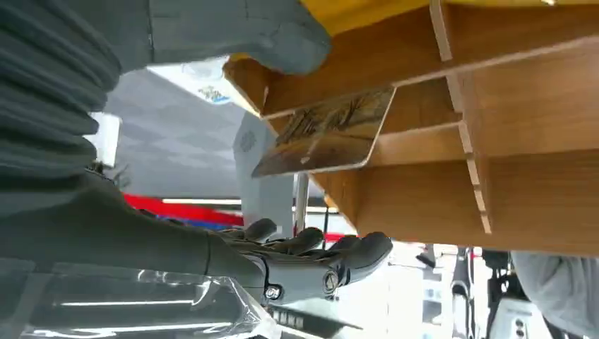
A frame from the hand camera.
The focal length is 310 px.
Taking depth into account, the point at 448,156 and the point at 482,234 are 57 mm apart.
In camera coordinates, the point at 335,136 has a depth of 120 mm.
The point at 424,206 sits 221 mm from the camera.
